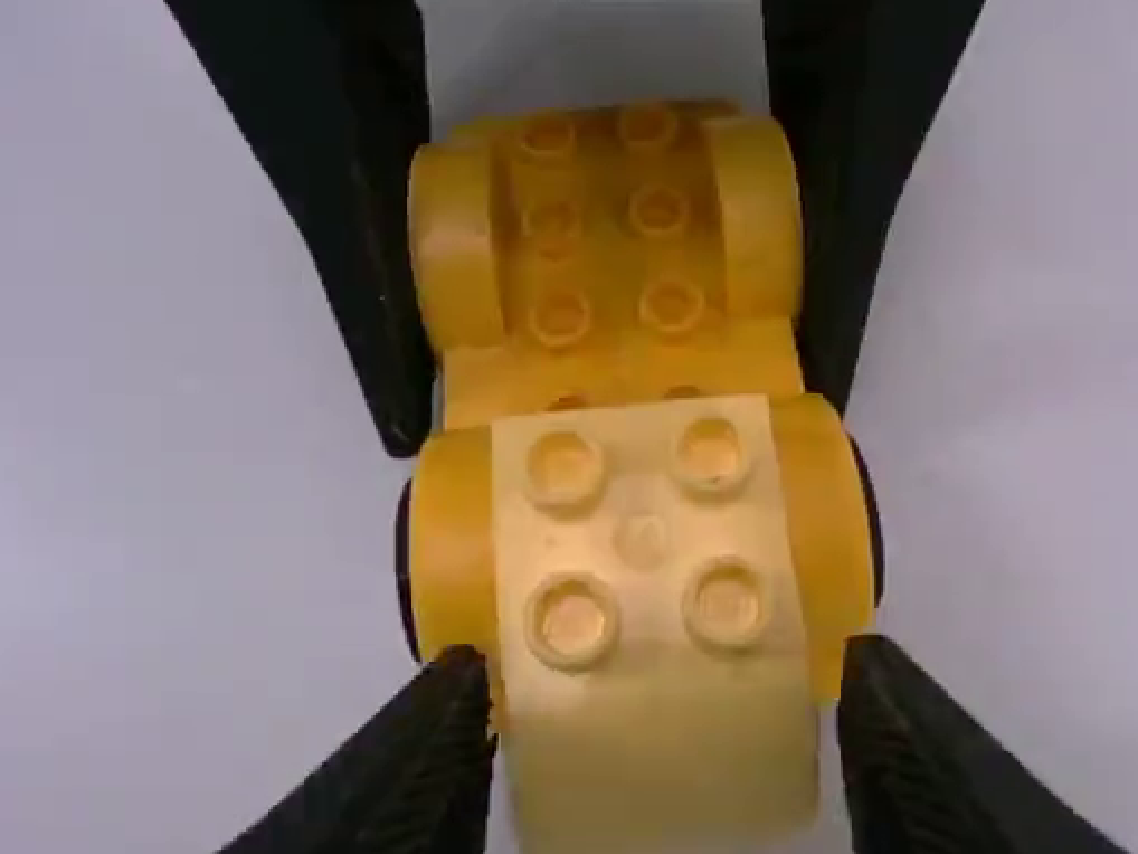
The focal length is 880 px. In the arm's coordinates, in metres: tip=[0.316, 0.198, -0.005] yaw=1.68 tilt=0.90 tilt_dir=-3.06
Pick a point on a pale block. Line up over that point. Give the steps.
Pale block: at (653, 535)
Where the gripper would land: (670, 689)
Offset right in the picture ≈ -0.002 m
Offset up in the picture ≈ 0.016 m
Picture right, in the arm's axes = (cos(yaw), sin(yaw)) = (cos(1.68), sin(1.68)) = (-0.109, 0.994)
Picture up, in the arm's axes = (-sin(yaw), cos(yaw)) = (-0.994, -0.109)
Move = offset right × picture right + offset up × picture up = -0.002 × (-0.109, 0.994) + 0.016 × (-0.994, -0.109) = (-0.016, -0.004) m
New position = tip + move = (0.316, 0.198) + (-0.016, -0.004) = (0.300, 0.194) m
Length of the move = √((-0.016)² + (-0.004)²) = 0.016 m
Lined up before moving (within 0.02 m)? 0.016 < 0.02, so yes
